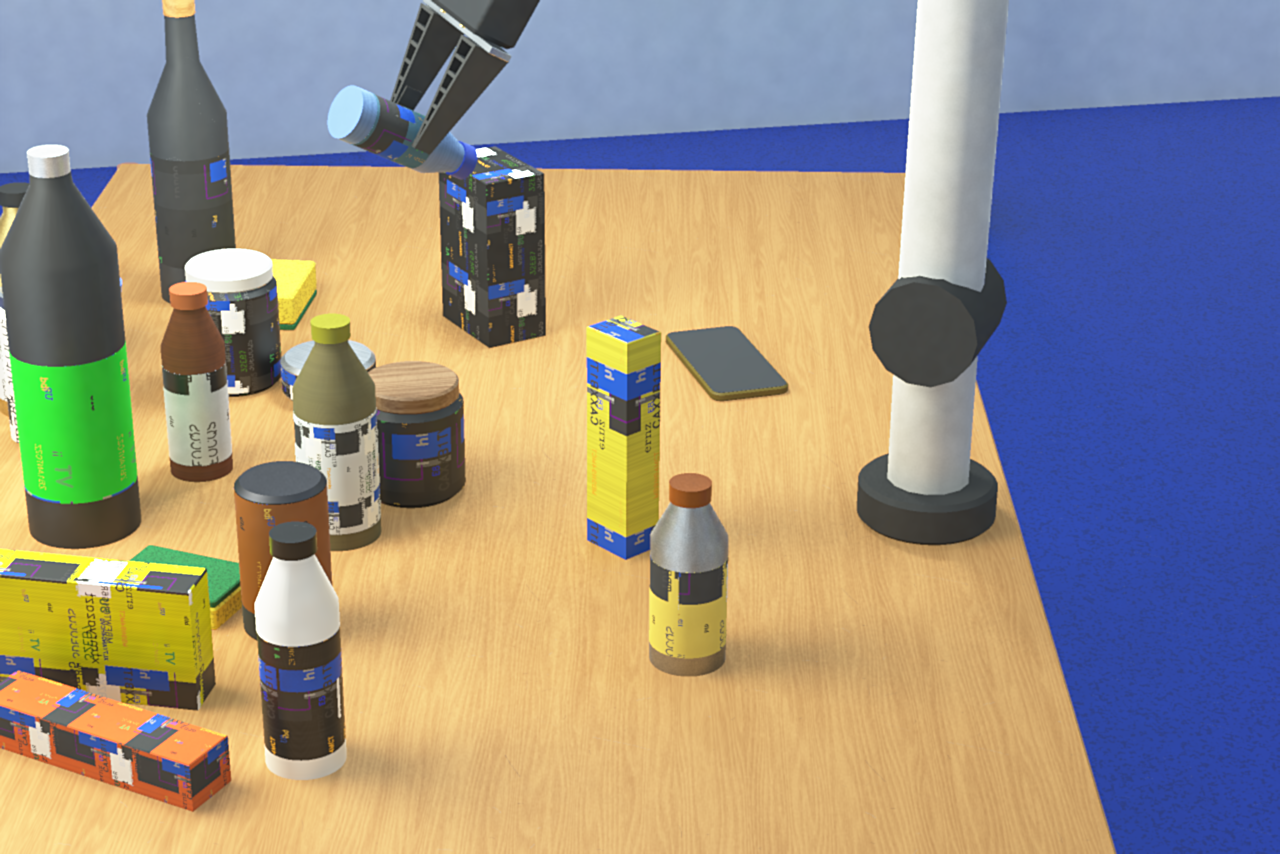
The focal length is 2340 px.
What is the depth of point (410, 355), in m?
2.195
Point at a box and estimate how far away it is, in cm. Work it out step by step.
Pixel: (494, 249)
Endpoints: (490, 147), (496, 346)
Span in pixels = √((496 - 490)² + (346 - 147)²) = 199 px
True span ≈ 18.9 cm
Depth = focal length × true span / span in pixels = 2340 × 18.9 / 199 = 222.2 cm
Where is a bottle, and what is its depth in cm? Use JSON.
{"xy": [69, 363], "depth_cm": 177.0}
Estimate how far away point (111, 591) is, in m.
1.589
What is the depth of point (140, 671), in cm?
161.2
